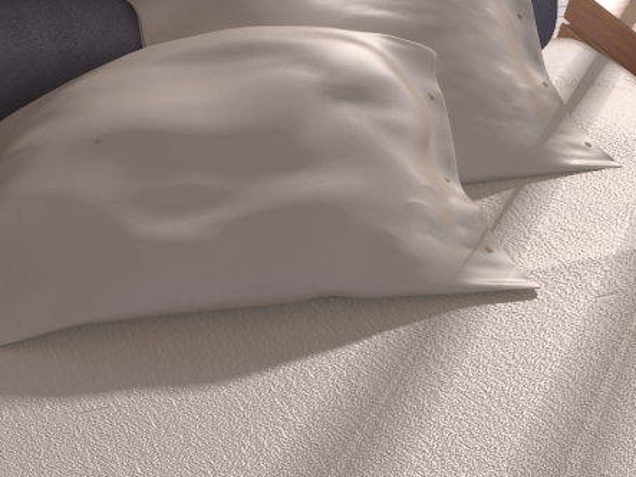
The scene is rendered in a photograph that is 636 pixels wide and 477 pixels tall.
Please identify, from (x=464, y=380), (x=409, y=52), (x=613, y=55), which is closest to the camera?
(x=464, y=380)

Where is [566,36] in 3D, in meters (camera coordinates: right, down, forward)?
(0.53, -0.44, 2.81)

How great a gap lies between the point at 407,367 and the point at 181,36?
654 mm

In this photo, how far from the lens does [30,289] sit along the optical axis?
1.64 metres

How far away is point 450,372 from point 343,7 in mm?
660

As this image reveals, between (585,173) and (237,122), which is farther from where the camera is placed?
(585,173)

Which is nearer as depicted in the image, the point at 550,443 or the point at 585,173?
the point at 550,443

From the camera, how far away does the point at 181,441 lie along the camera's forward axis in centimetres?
153

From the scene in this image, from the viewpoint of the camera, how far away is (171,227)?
168 centimetres

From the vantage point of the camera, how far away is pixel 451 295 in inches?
72.8

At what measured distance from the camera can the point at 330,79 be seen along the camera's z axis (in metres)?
1.87

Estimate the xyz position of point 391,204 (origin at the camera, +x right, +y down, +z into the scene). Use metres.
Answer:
(0.10, -0.05, 1.82)

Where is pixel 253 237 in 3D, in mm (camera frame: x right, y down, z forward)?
(-87, -1, 1713)

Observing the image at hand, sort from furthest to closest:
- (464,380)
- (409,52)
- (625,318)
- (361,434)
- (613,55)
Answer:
(613,55) → (409,52) → (625,318) → (464,380) → (361,434)

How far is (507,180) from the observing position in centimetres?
211

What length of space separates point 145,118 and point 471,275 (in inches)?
20.5

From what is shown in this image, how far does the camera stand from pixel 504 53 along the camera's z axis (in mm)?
2186

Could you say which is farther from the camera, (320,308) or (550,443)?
(320,308)

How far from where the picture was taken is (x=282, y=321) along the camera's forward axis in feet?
5.71

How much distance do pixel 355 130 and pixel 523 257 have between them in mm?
332

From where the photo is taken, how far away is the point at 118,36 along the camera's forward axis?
197cm

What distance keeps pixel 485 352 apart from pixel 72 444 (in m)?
0.59

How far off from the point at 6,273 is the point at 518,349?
705mm
